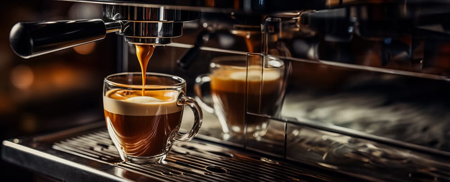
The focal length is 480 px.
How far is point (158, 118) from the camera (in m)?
0.57
